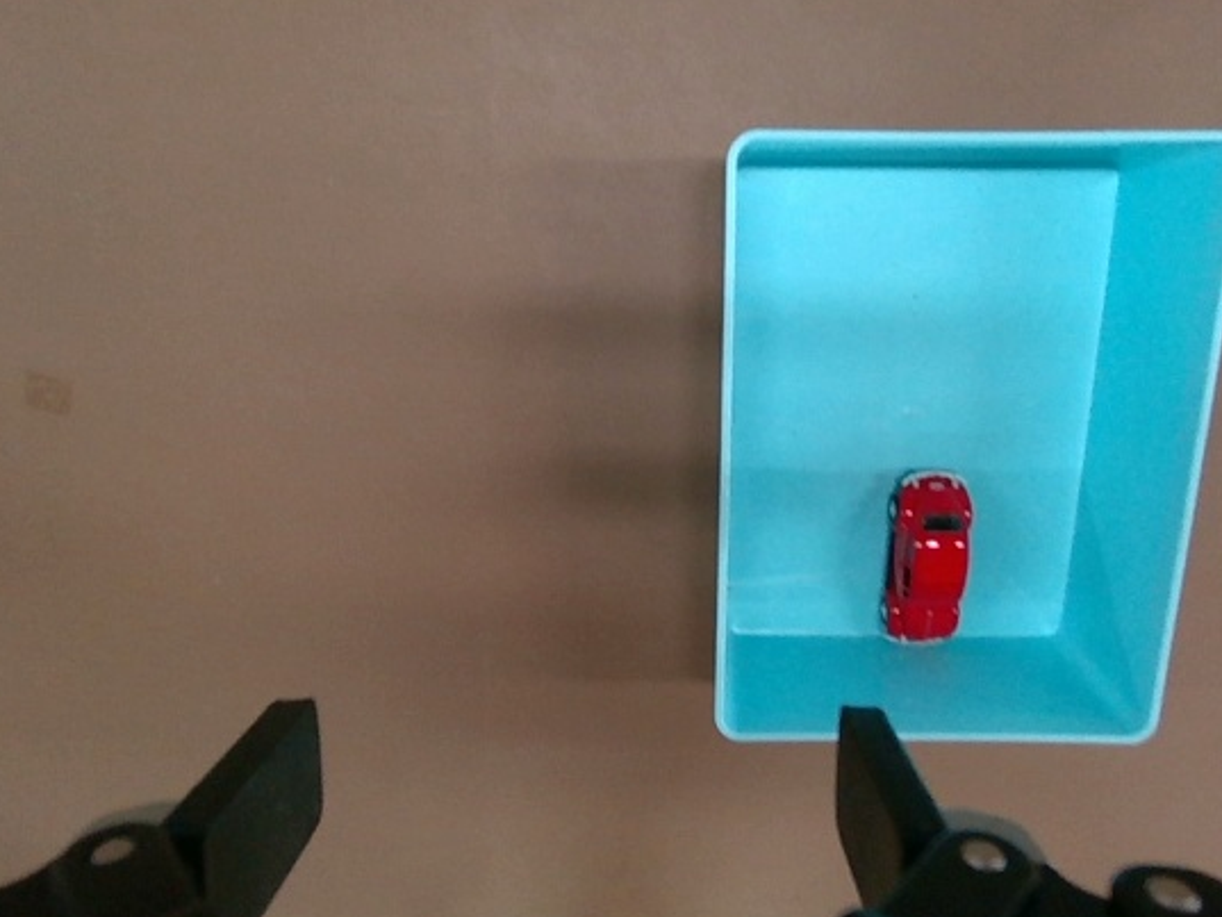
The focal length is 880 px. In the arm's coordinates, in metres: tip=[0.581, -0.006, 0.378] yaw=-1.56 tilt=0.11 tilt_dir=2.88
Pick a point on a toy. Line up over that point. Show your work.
Toy: pixel (929, 558)
Where the gripper would land: (638, 369)
Error right in the image ≈ 0.172 m
Error up in the image ≈ -0.110 m
Image right, in the arm's axes = (cos(yaw), sin(yaw)) = (cos(-1.56), sin(-1.56)) = (0.011, -1.000)
Image up, in the arm's axes = (-sin(yaw), cos(yaw)) = (1.000, 0.011)
Move = error right * image right + error up * image up = 0.172 * (0.011, -1.000) + (-0.110) * (1.000, 0.011) = (-0.108, -0.173) m
Goal = tip + move = (0.581, -0.006) + (-0.108, -0.173) = (0.473, -0.179) m
Length of the move = sqrt((-0.108)^2 + (-0.173)^2) = 0.204 m
Lined up to begin with (within 0.02 m)? 0.204 >= 0.02, so no
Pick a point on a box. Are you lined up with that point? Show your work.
Box: pixel (1161, 431)
Where the gripper would land: (638, 369)
Error right in the image ≈ 0.279 m
Error up in the image ≈ -0.023 m
Image right, in the arm's axes = (cos(yaw), sin(yaw)) = (cos(-1.56), sin(-1.56)) = (0.011, -1.000)
Image up, in the arm's axes = (-sin(yaw), cos(yaw)) = (1.000, 0.011)
Move = error right * image right + error up * image up = 0.279 * (0.011, -1.000) + (-0.023) * (1.000, 0.011) = (-0.020, -0.279) m
Goal = tip + move = (0.581, -0.006) + (-0.020, -0.279) = (0.561, -0.285) m
Length of the move = sqrt((-0.020)^2 + (-0.279)^2) = 0.280 m
Lined up (within 0.02 m)? 0.280 >= 0.02, so no
